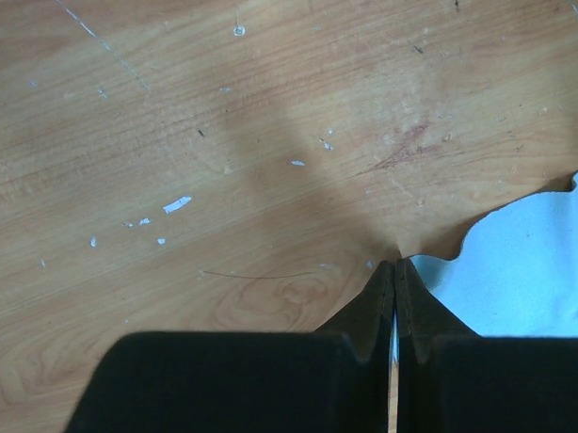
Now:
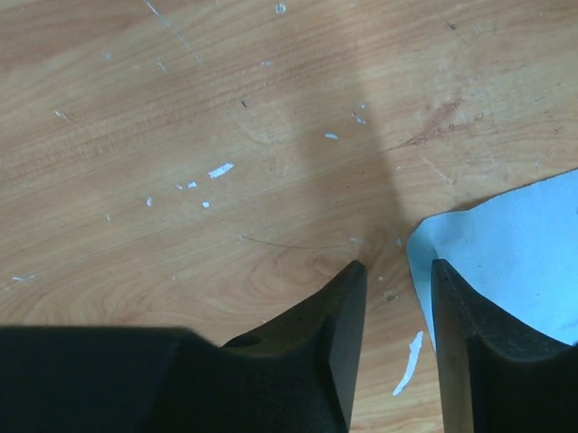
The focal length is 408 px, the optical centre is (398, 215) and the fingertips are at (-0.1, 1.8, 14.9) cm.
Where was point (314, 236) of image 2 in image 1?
[283, 265]
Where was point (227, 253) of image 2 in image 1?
[187, 290]
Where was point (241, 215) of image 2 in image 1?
[202, 249]
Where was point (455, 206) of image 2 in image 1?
[425, 228]
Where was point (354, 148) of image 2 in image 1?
[322, 174]
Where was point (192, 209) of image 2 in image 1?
[145, 247]
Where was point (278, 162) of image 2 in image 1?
[241, 192]
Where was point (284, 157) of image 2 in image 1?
[248, 187]
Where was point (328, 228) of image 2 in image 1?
[296, 256]
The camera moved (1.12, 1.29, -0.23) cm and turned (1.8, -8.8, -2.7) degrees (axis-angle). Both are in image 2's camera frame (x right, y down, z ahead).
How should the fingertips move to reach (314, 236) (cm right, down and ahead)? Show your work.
In image 1: (283, 265)
Lens distortion: small
With the camera's turn undone = (283, 265) rotated by (-1.8, 8.8, 2.7) degrees = (346, 272)
Parallax in y = 272 - 236 = 36 px
Pixels from centre = 272 - 215 = 57 px
Depth = (focal length * move down - pixels from centre * move ahead) / parallax = (408 * 1.29 - 57 * (-0.23)) / 36 = (526.32 - (-13.11)) / 36 = 539.43 / 36 = 15.0 cm
Right of the camera = (x - centre x) * depth / focal length = (314 - 398) * 15.0 / 408 = -3.1 cm
Down from the camera = (y - centre y) * depth / focal length = (236 - 215) * 15.0 / 408 = 0.8 cm
From the fingertips = (right, down, depth) - fingertips = (-3.1, 0.8, 15.0) - (-0.1, 1.8, 14.9) = (-3.0, -1.0, 0.1) cm
Would closing now pinch that exact spot? maybe
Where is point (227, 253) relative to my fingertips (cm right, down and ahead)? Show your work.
In image 1: (187, 290)
Lens distortion: small
With the camera's turn undone = (187, 290) rotated by (-1.8, 8.8, 2.7) degrees = (257, 290)
Parallax in y = 290 - 253 = 37 px
Pixels from centre = 290 - 215 = 75 px
Depth = (focal length * move down - pixels from centre * move ahead) / parallax = (408 * 1.29 - 75 * (-0.23)) / 37 = (526.32 - (-17.25)) / 37 = 543.57 / 37 = 14.7 cm
Right of the camera = (x - centre x) * depth / focal length = (227 - 398) * 14.7 / 408 = -6.2 cm
Down from the camera = (y - centre y) * depth / focal length = (253 - 215) * 14.7 / 408 = 1.4 cm
From the fingertips = (right, down, depth) - fingertips = (-6.2, 1.4, 14.7) - (-0.1, 1.8, 14.9) = (-6.1, -0.4, -0.2) cm
Would closing now pinch that exact spot? no
